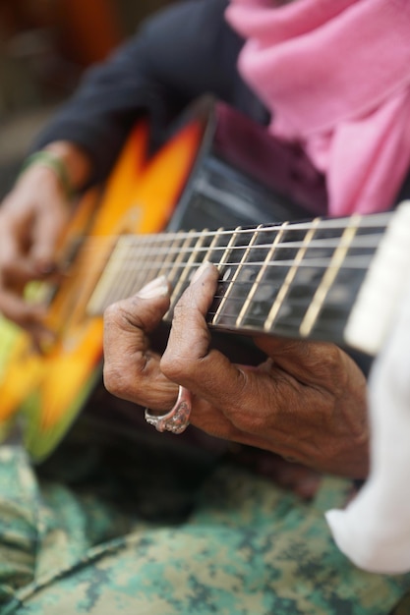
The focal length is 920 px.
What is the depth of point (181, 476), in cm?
60.9
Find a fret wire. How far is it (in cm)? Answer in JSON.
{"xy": [328, 278], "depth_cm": 34.6}
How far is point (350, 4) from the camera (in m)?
0.488
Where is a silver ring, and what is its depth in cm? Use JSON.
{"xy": [173, 415], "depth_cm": 42.9}
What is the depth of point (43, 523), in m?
0.537
